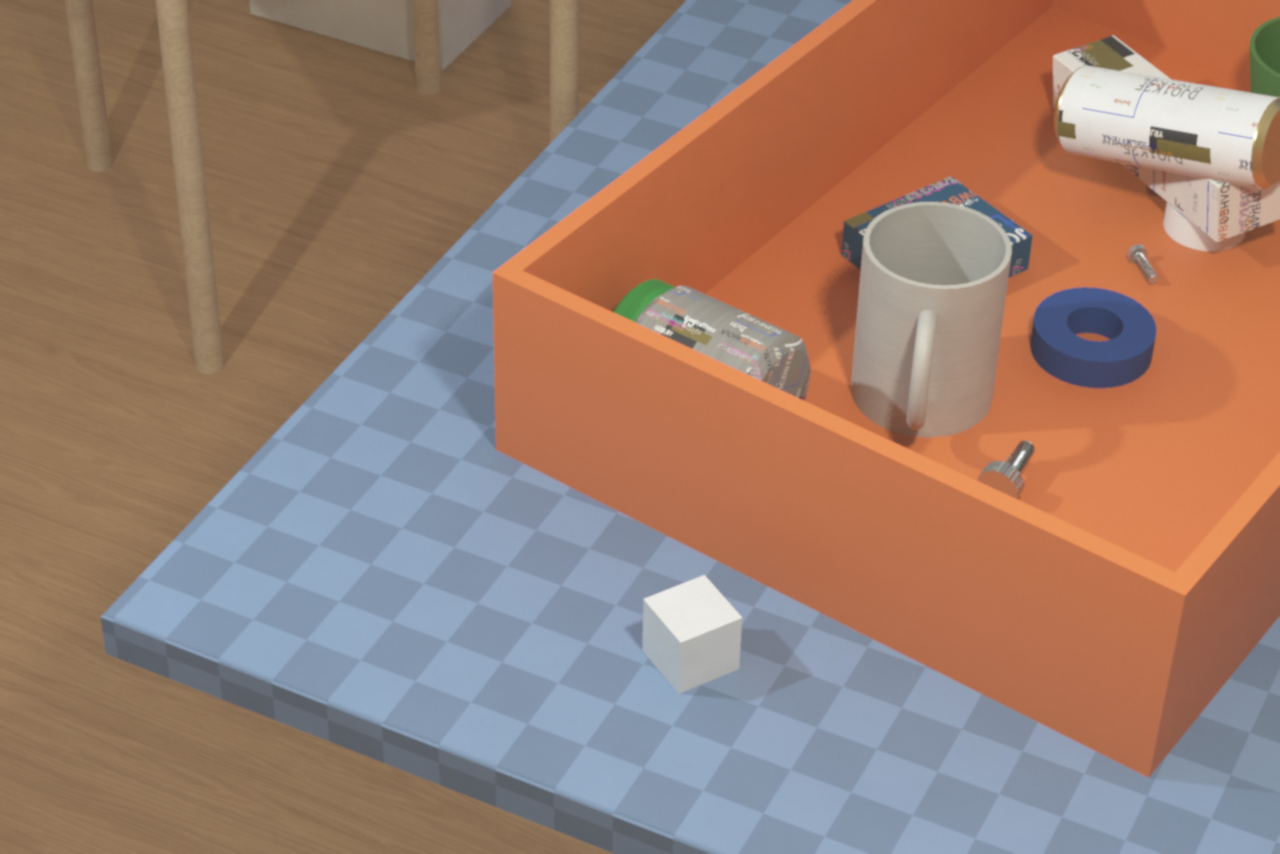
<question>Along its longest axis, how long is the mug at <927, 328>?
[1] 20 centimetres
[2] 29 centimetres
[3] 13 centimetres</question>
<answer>3</answer>
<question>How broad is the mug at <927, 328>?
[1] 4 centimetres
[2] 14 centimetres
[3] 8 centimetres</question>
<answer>3</answer>
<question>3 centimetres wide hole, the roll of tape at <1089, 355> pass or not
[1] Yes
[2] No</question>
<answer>2</answer>
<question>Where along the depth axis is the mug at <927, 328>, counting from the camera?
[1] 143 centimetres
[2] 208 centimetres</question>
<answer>1</answer>
